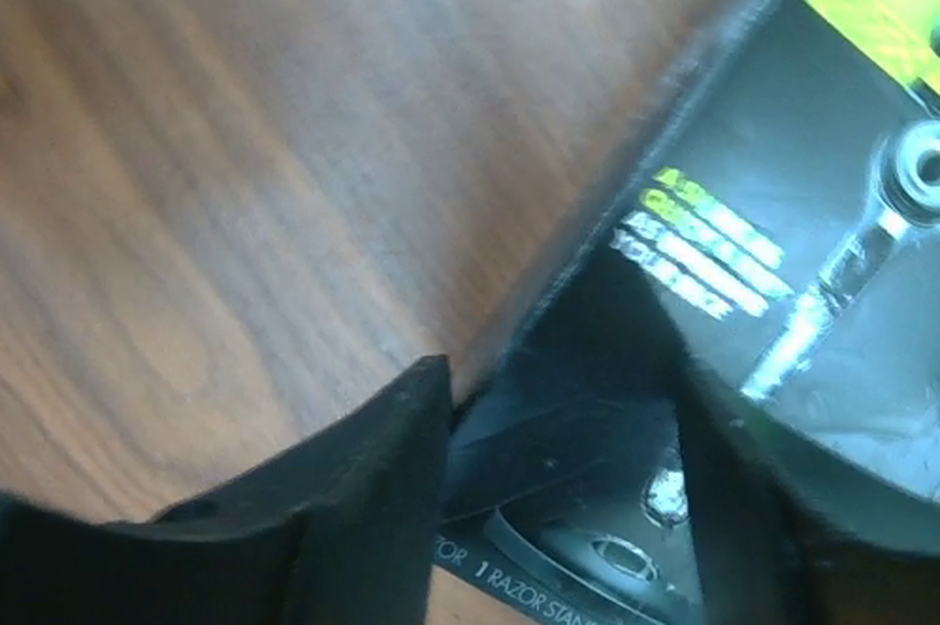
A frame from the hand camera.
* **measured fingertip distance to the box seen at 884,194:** 7.1 centimeters
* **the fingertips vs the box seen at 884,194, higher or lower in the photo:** lower
